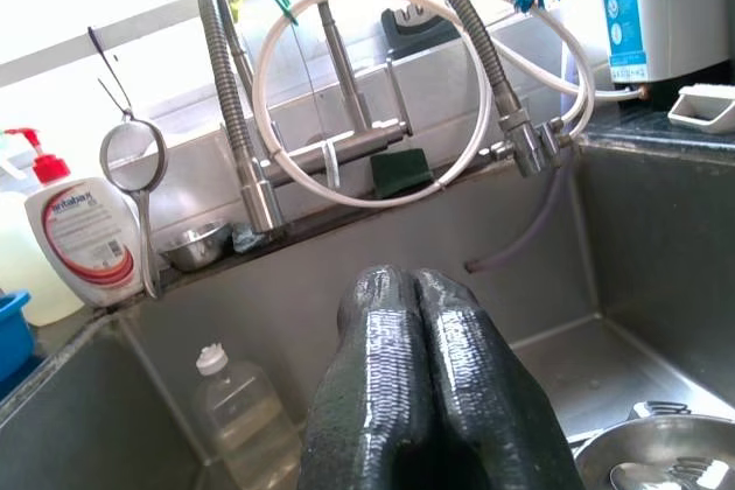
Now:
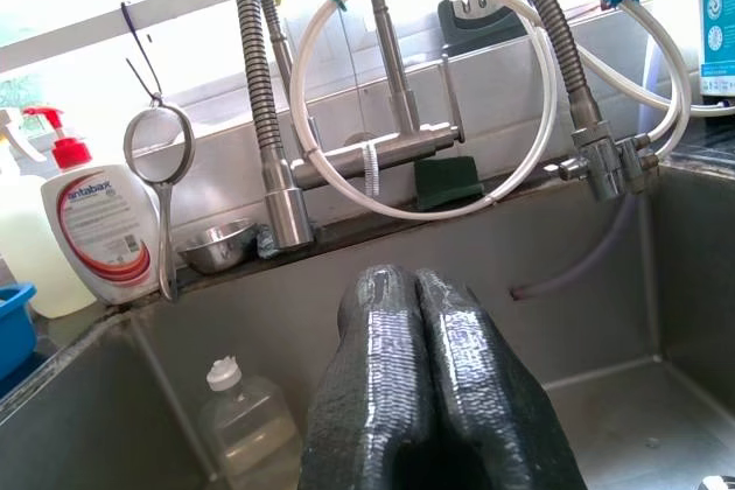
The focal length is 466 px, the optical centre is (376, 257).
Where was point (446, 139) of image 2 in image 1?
[396, 134]
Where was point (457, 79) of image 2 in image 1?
[402, 80]
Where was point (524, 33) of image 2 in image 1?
[458, 36]
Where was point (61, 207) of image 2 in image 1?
[46, 218]
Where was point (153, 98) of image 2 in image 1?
[124, 113]
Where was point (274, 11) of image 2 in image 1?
[233, 28]
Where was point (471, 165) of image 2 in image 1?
[421, 155]
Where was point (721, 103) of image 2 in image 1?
[627, 88]
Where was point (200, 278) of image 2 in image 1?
[181, 276]
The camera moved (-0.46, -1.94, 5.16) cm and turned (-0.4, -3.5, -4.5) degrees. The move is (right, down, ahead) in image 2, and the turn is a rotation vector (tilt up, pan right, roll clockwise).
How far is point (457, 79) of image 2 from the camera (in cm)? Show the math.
Same point in image 1: (402, 80)
Lens distortion: small
With the camera's turn undone = (402, 80) rotated by (0.4, 3.5, 4.5) degrees = (445, 79)
Parallax in x = 445 − 457 = -12 px
Pixels from centre = 445 − 376 = 69 px
Depth = (focal length × move right − pixels from centre × move ahead) / parallax = (466 × (-0.46) − 69 × 5.16) / (-12) = (-214.36 − 356.04) / (-12) = -570.4 / (-12) = 47.5 cm
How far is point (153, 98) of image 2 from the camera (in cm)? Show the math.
Same point in image 1: (124, 113)
Lens distortion: small
With the camera's turn undone = (124, 113) rotated by (0.4, 3.5, 4.5) degrees = (171, 96)
Parallax in x = 171 − 153 = 18 px
Pixels from centre = 171 − 376 = -205 px
Depth = (focal length × move right − pixels from centre × move ahead) / parallax = (466 × (-0.46) − (-205) × 5.16) / 18 = (-214.36 − (-1057.8)) / 18 = 843.44 / 18 = 46.9 cm
